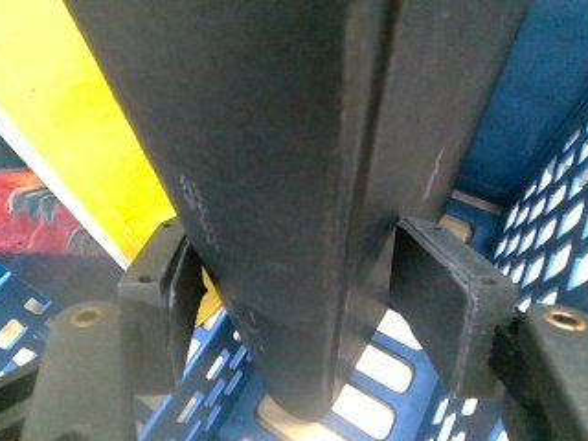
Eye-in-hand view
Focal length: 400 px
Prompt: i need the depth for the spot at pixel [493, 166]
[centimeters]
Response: 23.7 cm.

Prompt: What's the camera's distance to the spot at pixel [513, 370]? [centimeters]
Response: 7.0 cm.

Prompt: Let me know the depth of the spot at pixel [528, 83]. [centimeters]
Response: 19.3 cm.

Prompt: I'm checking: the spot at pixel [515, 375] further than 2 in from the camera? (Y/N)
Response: Y.

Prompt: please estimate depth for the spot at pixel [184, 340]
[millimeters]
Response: 80 mm.

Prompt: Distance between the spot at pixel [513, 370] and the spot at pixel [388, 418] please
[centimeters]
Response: 14.3 cm.

